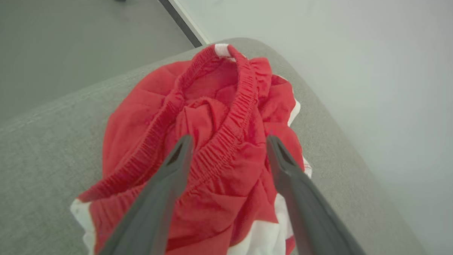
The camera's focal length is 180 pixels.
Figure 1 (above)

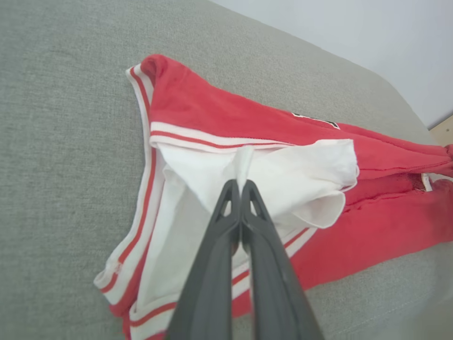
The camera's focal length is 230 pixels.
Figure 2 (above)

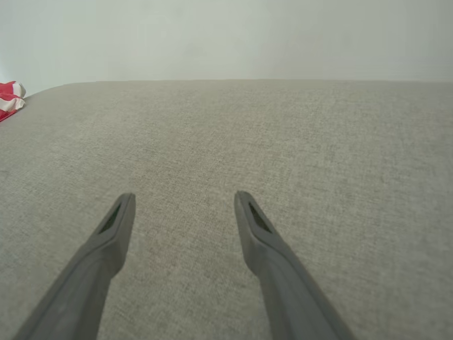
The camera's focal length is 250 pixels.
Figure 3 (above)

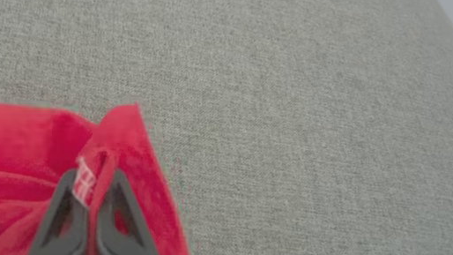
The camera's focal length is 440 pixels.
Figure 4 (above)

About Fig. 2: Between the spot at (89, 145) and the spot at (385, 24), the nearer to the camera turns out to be the spot at (89, 145).
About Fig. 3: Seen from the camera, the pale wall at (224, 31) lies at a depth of 18.7 inches.
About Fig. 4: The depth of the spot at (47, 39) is 7.0 inches.
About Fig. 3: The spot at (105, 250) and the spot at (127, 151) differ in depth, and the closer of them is the spot at (105, 250).
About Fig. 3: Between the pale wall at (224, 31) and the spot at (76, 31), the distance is 15.9 inches.
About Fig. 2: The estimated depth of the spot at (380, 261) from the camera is 8.7 inches.
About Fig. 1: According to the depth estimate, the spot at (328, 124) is 10.9 inches from the camera.
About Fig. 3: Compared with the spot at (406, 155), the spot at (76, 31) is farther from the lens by 17.9 inches.
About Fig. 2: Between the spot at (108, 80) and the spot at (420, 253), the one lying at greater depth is the spot at (420, 253).
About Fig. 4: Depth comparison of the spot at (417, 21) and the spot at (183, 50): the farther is the spot at (417, 21).
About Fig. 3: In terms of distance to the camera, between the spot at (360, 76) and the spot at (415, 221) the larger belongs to the spot at (360, 76).
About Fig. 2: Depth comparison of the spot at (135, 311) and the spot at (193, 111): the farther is the spot at (193, 111).
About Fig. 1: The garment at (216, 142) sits 4.3 inches from the camera.
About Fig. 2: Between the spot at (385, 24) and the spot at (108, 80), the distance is 32.0 inches.
